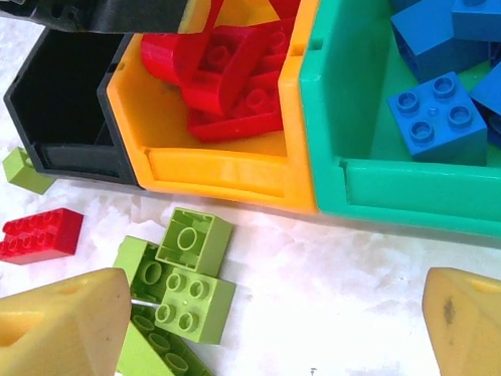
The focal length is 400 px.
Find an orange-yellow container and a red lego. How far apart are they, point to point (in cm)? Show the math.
Orange-yellow container: pixel (265, 170), depth ≈ 19.4 cm
Red lego: pixel (45, 235), depth ≈ 28.1 cm
Gap in the image plane ≈ 16.8 cm
Depth gap = 28.1 − 19.4 = 8.7 cm
Distance = √(gap in the image plane² + depth gap²) = √(16.8² + 8.7²) = 18.9 cm
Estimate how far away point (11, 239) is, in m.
0.305
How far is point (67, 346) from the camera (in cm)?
6.7
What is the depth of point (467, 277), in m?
0.083
